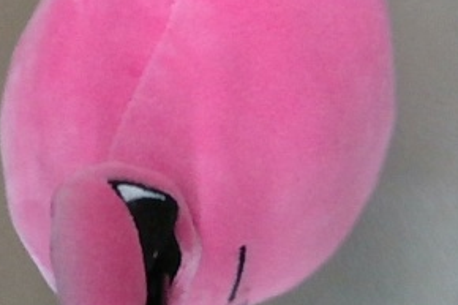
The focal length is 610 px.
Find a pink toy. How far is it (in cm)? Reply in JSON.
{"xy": [202, 64], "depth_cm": 18.3}
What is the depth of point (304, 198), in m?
0.211
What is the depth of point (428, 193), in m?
0.297
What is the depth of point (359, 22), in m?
0.223
